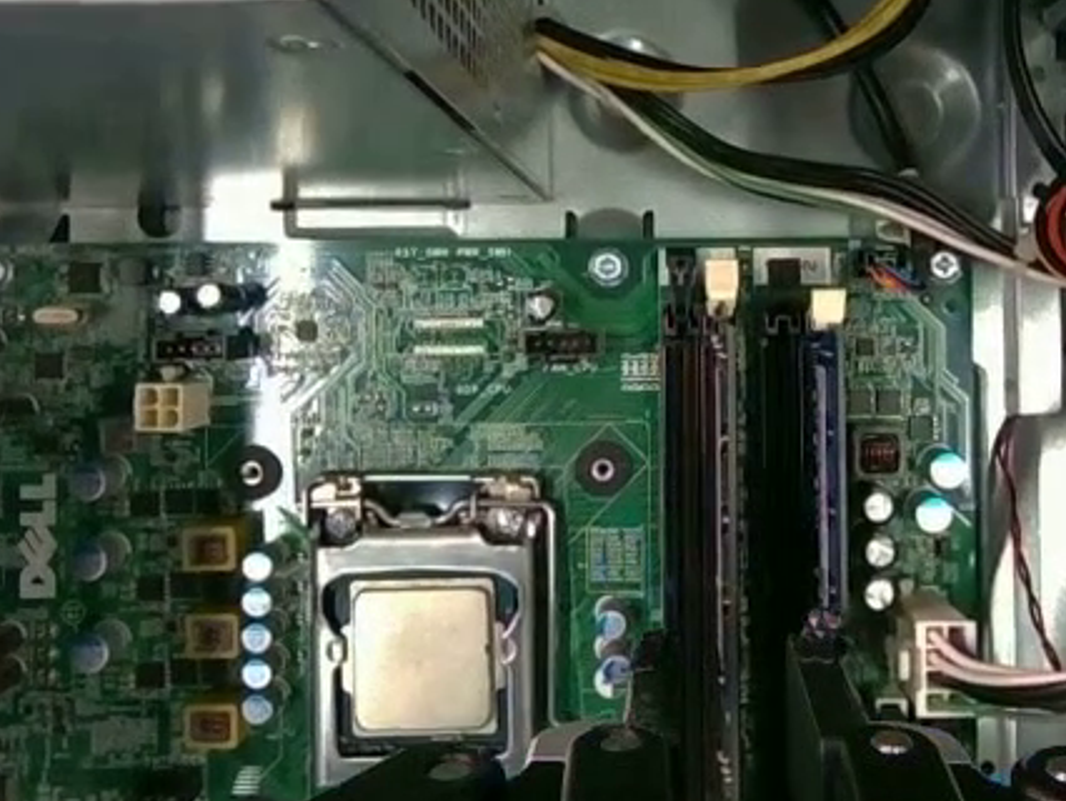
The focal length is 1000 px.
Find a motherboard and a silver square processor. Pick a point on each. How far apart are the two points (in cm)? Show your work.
Motherboard: pixel (248, 519), depth: about 21.1 cm
Silver square processor: pixel (421, 637), depth: about 20.6 cm
Offset in the image plane: about 4.5 cm
Depth offset = 21.1 - 20.6 = 0.5 cm
Total distance = sqrt(offset in the image plane^2 + depth offset^2) = sqrt(4.5^2 + 0.5^2) = 4.5 cm
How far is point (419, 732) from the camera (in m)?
0.207
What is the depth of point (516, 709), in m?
0.207
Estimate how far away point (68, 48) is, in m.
0.086
